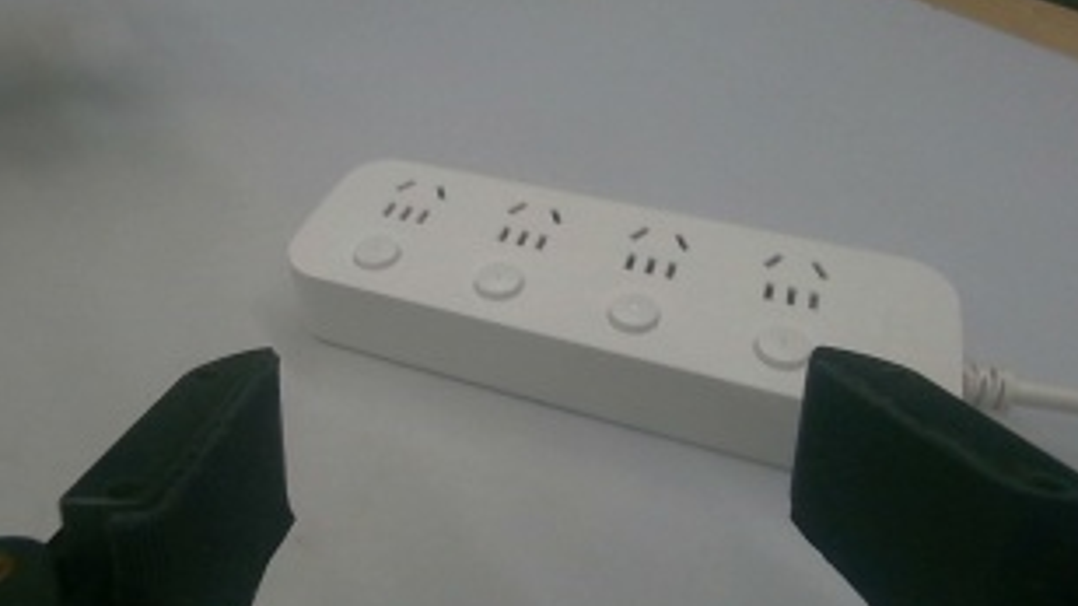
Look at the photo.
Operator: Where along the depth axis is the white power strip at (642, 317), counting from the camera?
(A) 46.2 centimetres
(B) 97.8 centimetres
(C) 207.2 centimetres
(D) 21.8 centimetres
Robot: D
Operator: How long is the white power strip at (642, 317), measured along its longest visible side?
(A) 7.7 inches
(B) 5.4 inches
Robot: A
